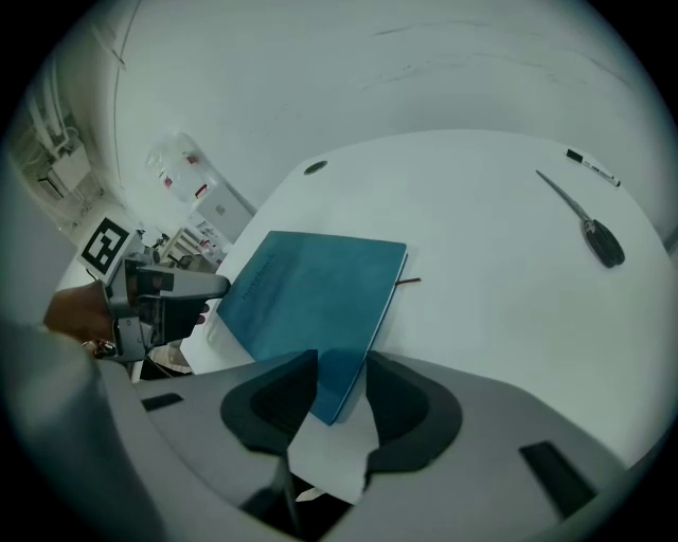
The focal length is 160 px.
Question: depth of the notebook
It may not be in the frame, in which case answer "none".
Answer: Approx. 14.9 centimeters.

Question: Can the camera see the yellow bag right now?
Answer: Nope.

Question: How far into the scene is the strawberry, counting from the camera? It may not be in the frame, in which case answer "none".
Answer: none

Question: I'm trying to figure out if the spot at column 396, row 253 or the spot at column 275, row 289 is closer to the camera. Which?
Answer: The spot at column 396, row 253.

